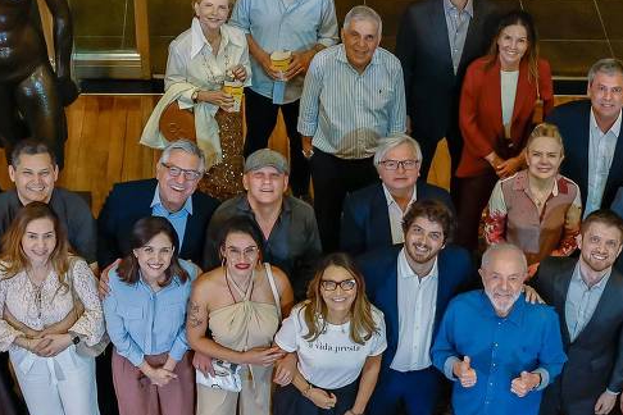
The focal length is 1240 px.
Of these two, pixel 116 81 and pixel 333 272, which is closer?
pixel 333 272

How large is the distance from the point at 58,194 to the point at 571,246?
6.61ft

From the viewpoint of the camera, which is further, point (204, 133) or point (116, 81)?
point (116, 81)

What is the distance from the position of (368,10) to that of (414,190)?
31.6 inches

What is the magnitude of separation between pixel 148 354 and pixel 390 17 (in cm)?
386

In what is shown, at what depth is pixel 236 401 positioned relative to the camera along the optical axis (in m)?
4.82

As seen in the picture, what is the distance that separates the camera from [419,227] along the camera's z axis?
4361mm

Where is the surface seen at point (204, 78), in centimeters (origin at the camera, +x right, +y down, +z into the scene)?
(-46, -55, 529)

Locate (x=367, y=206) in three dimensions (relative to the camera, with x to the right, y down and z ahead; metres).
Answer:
(0.22, 0.00, 4.84)

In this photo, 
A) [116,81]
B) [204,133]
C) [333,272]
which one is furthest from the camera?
[116,81]

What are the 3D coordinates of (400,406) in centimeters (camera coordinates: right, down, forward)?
(38, 86, 536)

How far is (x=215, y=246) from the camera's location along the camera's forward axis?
4.62m

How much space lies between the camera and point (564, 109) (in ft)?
17.1

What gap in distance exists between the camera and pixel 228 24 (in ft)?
17.9

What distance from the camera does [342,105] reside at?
5.30 m

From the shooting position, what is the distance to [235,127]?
17.6ft

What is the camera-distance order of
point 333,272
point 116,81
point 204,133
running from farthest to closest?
point 116,81 > point 204,133 > point 333,272

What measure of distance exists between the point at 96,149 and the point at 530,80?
2.58 meters

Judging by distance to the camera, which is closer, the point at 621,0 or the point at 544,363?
the point at 544,363

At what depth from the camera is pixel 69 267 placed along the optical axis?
14.6ft

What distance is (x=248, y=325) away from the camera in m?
4.47

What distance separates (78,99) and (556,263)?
3.52m

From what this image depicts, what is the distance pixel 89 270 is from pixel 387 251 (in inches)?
42.8
